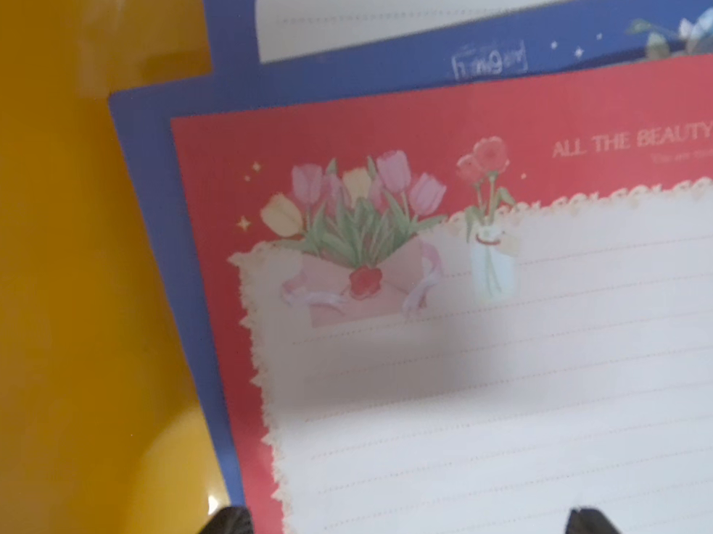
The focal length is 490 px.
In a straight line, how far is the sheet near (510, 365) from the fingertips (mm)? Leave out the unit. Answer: 44
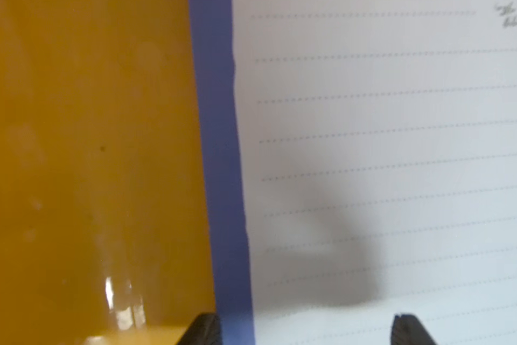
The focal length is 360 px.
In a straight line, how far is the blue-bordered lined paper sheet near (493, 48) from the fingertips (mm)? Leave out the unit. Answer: 84
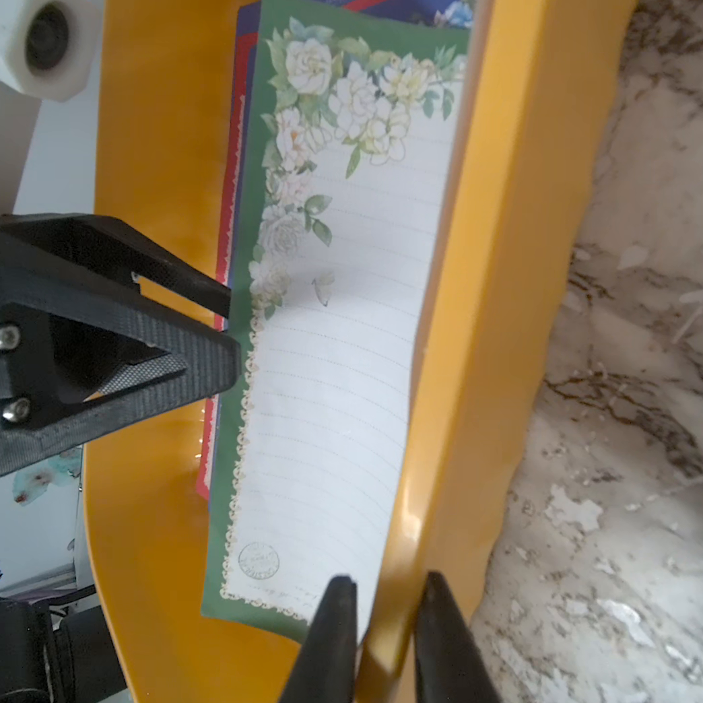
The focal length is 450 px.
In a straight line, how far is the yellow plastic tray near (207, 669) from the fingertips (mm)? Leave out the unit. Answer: 172
